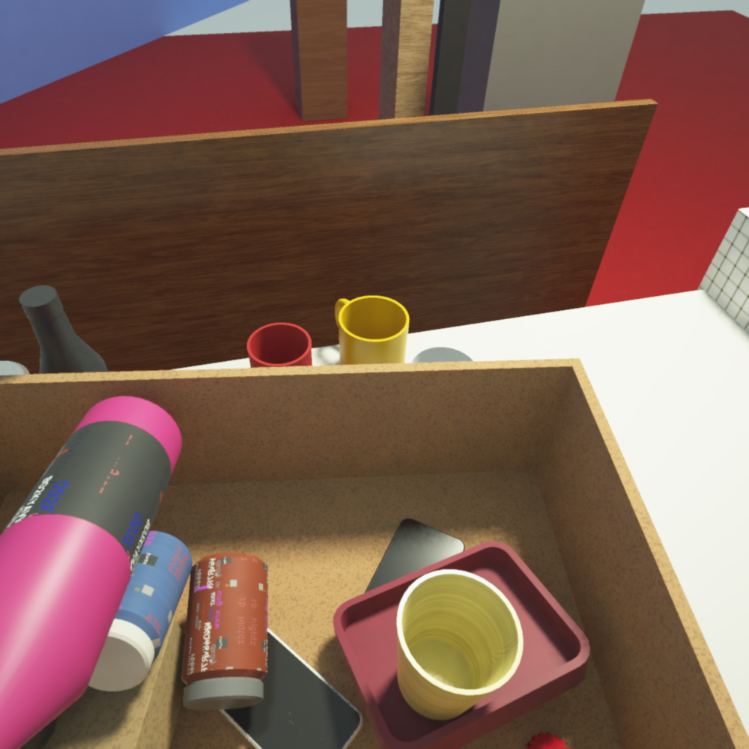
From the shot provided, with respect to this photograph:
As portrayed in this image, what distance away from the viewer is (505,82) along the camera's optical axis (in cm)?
156.5

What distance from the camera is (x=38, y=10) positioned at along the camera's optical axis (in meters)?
3.396

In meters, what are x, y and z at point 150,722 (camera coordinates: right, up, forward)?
(-0.165, -0.257, 0.450)

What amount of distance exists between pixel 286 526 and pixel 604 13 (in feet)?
4.974

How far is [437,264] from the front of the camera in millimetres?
1139

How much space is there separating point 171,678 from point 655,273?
2.443 m

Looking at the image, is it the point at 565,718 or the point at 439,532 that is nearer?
the point at 565,718

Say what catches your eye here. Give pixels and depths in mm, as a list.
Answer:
- mug (373, 326): 805 mm

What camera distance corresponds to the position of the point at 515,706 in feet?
1.523

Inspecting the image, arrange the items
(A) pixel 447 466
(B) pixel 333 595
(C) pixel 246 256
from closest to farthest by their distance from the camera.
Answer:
(B) pixel 333 595 → (A) pixel 447 466 → (C) pixel 246 256

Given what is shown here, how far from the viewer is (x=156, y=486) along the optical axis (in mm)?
477

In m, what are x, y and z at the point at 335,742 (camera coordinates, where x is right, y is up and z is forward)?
(-0.031, -0.297, 0.492)

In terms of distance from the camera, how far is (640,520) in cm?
46.2

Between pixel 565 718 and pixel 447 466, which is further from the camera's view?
pixel 447 466

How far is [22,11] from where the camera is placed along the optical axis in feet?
10.893

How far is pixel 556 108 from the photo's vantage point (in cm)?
98.6

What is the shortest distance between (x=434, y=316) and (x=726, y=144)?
2965 millimetres

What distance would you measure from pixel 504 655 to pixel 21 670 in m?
0.315
